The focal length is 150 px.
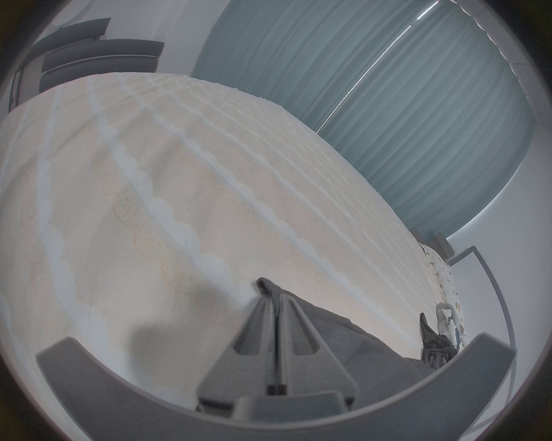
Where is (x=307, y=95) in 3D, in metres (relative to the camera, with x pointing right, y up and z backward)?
(0.267, 1.026, -0.991)

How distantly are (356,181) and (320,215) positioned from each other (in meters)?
0.525

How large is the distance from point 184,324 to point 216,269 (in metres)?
0.038

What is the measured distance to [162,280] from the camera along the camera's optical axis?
0.219ft

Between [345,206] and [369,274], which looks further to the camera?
[345,206]

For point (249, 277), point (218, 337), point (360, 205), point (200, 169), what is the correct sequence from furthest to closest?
point (360, 205), point (200, 169), point (249, 277), point (218, 337)

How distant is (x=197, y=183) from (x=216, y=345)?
12.0cm

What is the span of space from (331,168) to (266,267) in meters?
0.427

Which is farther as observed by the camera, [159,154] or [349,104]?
[349,104]

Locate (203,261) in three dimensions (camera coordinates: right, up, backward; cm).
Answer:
(-4.5, -2.6, -8.7)

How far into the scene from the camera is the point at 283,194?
184mm

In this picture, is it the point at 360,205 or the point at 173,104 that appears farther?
the point at 360,205

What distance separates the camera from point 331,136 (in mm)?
1109

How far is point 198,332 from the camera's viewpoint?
6.2cm

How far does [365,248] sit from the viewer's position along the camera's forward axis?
229 mm

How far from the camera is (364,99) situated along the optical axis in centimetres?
84.4

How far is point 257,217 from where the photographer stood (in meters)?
0.136

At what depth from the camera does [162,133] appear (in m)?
0.128

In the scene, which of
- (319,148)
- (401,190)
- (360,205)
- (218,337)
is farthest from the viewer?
(401,190)

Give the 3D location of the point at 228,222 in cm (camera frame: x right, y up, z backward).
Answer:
(-3.7, -0.2, -11.5)

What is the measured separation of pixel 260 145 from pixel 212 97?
0.770 feet

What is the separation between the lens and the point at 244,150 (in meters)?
0.200

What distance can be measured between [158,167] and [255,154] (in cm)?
13.8
